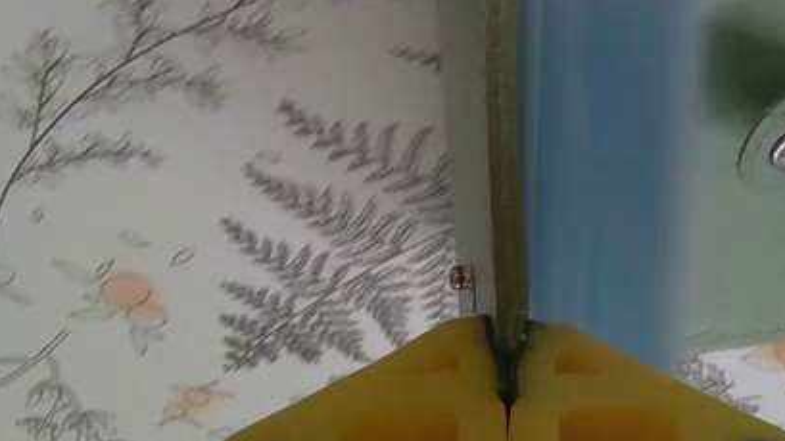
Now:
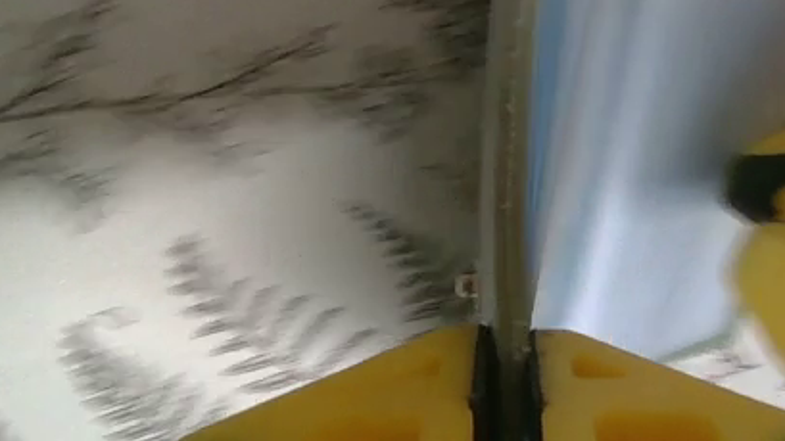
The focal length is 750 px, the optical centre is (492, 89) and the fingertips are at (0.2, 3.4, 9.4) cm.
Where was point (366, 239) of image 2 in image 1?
[424, 74]
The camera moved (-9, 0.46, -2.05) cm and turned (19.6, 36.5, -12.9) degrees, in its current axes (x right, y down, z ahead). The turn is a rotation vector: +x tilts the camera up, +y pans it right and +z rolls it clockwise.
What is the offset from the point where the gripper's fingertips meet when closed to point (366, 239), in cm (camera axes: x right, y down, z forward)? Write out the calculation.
Match in image 1: (424, 74)
Lens distortion: small
With the camera's turn undone = (424, 74) rotated by (-19.6, -36.5, 12.9) degrees = (-231, 296)
Parallax in x = -231 - 366 = -597 px
Pixels from centre = -231 - 492 = -723 px
Depth = (focal length * move right - pixels from centre * move ahead) / parallax = (750 * (-9) - (-723) * (-2.05)) / (-597) = (-6750 - 1482.15) / (-597) = -8232.15 / (-597) = 13.8 cm
Right of the camera = (x - centre x) * depth / focal length = (366 - 492) * 13.8 / 750 = -2.3 cm
Down from the camera = (y - centre y) * depth / focal length = (239 - 89) * 13.8 / 750 = 2.8 cm
Offset = (right, down, depth) - fingertips = (-2.3, 2.8, 13.8) - (0.2, 3.4, 9.4) = (-2.5, -0.6, 4.4) cm
If I closed now, would that point be between the fingertips? no
